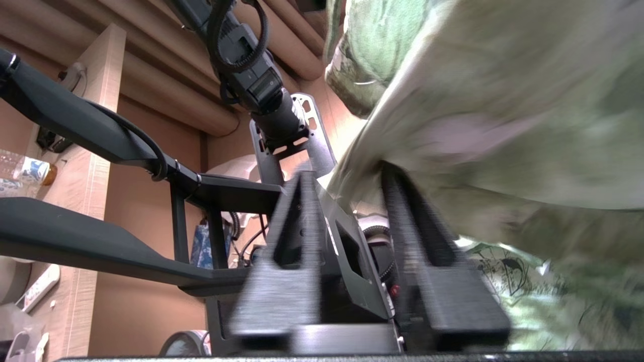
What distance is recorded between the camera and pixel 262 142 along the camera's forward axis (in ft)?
2.239

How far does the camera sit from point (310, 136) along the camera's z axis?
65.6 cm

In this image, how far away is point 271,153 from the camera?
2.194ft
